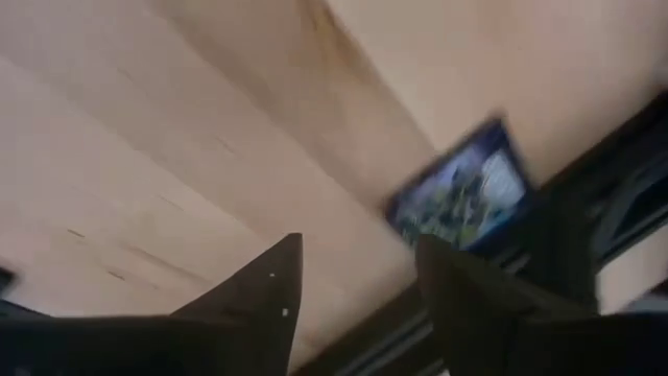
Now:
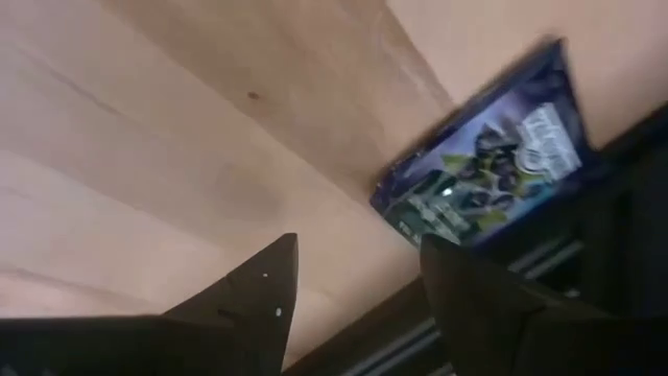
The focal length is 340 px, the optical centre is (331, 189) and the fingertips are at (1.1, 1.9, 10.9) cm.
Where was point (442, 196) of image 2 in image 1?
[432, 215]
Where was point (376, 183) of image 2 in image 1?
[386, 204]
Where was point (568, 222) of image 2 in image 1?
[520, 237]
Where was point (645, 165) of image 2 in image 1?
[569, 198]
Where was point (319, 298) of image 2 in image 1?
[341, 295]
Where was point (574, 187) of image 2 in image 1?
[523, 211]
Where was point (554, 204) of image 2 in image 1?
[510, 224]
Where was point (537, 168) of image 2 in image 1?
[495, 198]
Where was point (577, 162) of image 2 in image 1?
[520, 195]
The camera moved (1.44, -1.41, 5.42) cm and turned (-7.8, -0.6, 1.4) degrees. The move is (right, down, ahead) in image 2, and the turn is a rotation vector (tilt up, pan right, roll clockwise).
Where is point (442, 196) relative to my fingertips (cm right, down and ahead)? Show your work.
In image 1: (432, 215)
Lens distortion: small
Corrected for the turn = (432, 215) rotated by (7.8, 0.6, -1.4) degrees = (436, 166)
Parallax in y = 166 − 196 = -30 px
Pixels from centre = 166 − 189 = -23 px
Depth = (focal length × move down − pixels from centre × move ahead) / parallax = (340 × (-1.41) − (-23) × 5.42) / (-30) = (-479.4 − (-124.66)) / (-30) = -354.74 / (-30) = 11.8 cm
Right of the camera = (x − centre x) × depth / focal length = (442 − 331) × 11.8 / 340 = 3.9 cm
Down from the camera = (y − centre y) × depth / focal length = (196 − 189) × 11.8 / 340 = 0.2 cm
From the fingertips = (right, down, depth) − fingertips = (3.9, 0.2, 11.8) − (1.1, 1.9, 10.9) = (2.8, -1.7, 0.9) cm
Between the fingers? maybe
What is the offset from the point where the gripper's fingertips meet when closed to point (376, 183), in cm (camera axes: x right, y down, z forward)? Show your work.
In image 1: (386, 204)
Lens distortion: small
Corrected for the turn = (386, 204) rotated by (7.8, 0.6, -1.4) degrees = (390, 156)
Parallax in y = 156 − 183 = -27 px
Pixels from centre = 156 − 189 = -33 px
Depth = (focal length × move down − pixels from centre × move ahead) / parallax = (340 × (-1.41) − (-33) × 5.42) / (-27) = (-479.4 − (-178.86)) / (-27) = -300.54 / (-27) = 11.1 cm
Right of the camera = (x − centre x) × depth / focal length = (376 − 331) × 11.1 / 340 = 1.5 cm
Down from the camera = (y − centre y) × depth / focal length = (183 − 189) × 11.1 / 340 = -0.2 cm
From the fingertips = (right, down, depth) − fingertips = (1.5, -0.2, 11.1) − (1.1, 1.9, 10.9) = (0.4, -2.1, 0.2) cm
Between the fingers? no
